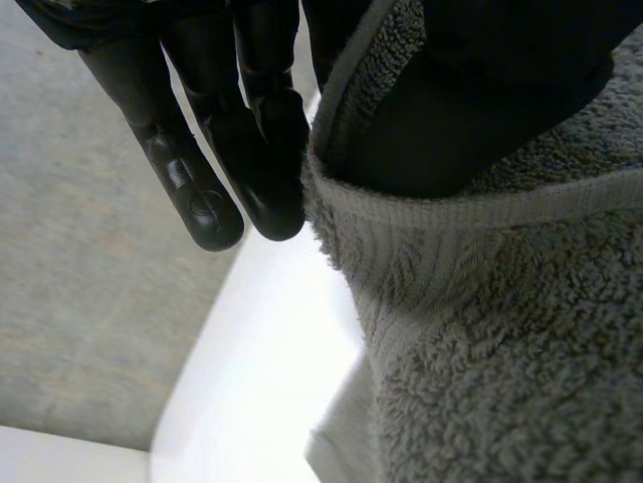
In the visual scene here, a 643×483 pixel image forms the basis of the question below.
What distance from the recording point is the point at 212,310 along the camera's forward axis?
0.568 metres

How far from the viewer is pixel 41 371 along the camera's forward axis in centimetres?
50.2

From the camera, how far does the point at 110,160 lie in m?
0.500

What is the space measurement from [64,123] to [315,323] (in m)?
0.414

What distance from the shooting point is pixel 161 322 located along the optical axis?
1.816 feet

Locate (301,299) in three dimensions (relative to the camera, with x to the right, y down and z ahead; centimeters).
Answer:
(-1.7, 4.5, 32.9)

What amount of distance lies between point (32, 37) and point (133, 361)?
418 millimetres

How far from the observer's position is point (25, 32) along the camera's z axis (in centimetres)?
44.9

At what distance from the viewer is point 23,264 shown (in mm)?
478

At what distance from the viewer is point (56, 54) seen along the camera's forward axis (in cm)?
46.2

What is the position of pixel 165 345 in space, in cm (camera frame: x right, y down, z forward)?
(-22.4, 14.4, 56.0)

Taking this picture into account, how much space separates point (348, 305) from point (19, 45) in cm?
48.8

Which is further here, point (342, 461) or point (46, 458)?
point (46, 458)

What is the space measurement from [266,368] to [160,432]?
0.309 meters

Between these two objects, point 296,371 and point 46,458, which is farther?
point 46,458

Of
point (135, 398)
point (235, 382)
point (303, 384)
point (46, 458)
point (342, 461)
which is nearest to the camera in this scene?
point (342, 461)

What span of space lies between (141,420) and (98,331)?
146 mm

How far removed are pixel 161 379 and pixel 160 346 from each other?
0.164 ft

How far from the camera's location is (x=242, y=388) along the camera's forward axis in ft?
1.159

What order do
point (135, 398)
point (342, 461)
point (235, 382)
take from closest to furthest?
point (342, 461) < point (235, 382) < point (135, 398)

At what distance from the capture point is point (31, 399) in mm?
502

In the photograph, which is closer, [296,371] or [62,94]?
[296,371]

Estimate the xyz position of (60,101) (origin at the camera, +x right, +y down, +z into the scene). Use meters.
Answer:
(-0.315, -0.173, 0.470)
